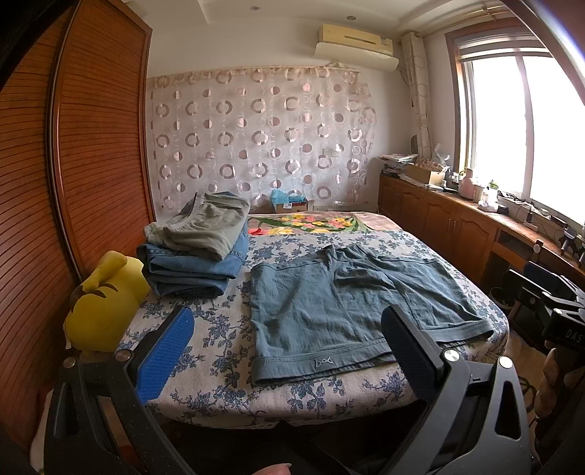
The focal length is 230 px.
Question: Can you tell how far point 191,146 is from the camera, in feet?
Answer: 6.2 feet

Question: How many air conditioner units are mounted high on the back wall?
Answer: There is one air conditioner unit on the back wall.

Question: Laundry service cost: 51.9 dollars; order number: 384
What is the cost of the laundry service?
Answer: 51.9 dollars

Question: What distance is point 335,209 from the camera at, in feet?
Answer: 7.5 feet

Question: What's the z-distance of point 183,184 from the camera, in feet?
Answer: 6.6 feet

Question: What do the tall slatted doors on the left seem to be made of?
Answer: Brown wood

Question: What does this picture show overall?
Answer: It shows a bedroom where a blue-grey garment is spread out on a patterned bed beside a pile of folded clothes, with black robot gripper parts in the foreground.

Question: Work out how far the yellow plush toy at pixel 102,303 is from the camera's viewpoint. (in feet)
Answer: 1.3 feet

